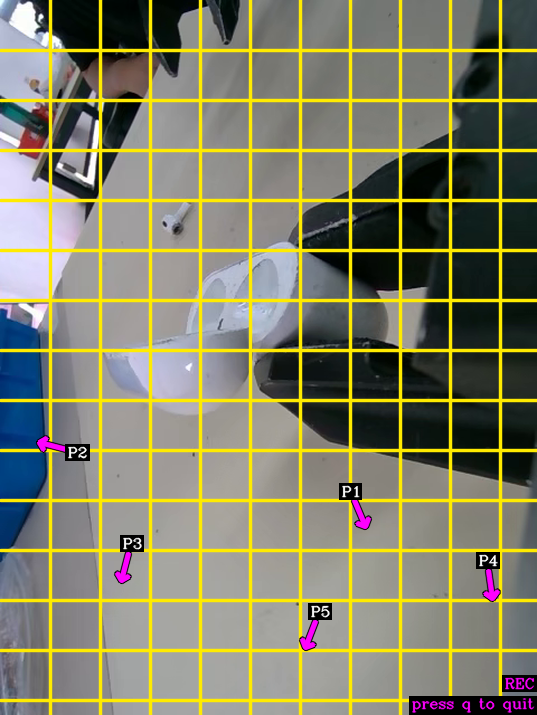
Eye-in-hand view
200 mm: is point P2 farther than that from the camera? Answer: Yep.
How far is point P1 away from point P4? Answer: 39 mm.
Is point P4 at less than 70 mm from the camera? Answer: Nope.
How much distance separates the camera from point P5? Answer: 142 mm.
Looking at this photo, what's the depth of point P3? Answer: 254 mm.
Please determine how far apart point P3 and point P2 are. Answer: 242 mm.
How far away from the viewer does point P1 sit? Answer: 134 mm.
